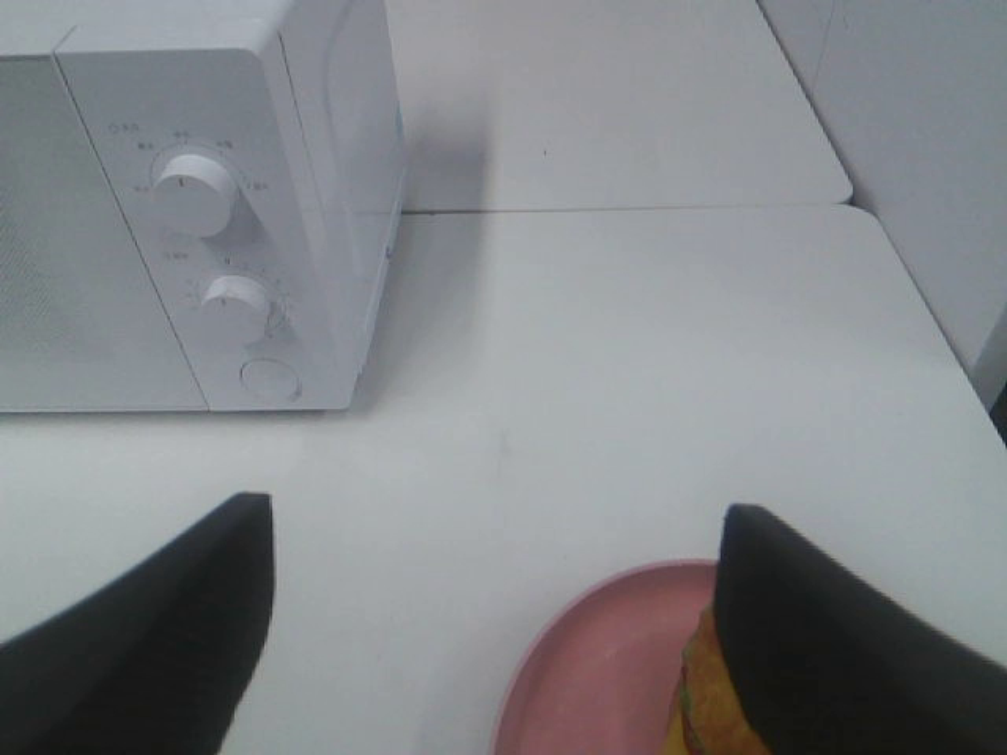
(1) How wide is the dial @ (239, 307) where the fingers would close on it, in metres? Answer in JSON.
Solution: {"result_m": 0.040}
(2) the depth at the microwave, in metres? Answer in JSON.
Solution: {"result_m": 0.379}
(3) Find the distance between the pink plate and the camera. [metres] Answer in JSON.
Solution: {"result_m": 0.374}
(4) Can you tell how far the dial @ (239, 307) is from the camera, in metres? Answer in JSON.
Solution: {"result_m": 0.424}
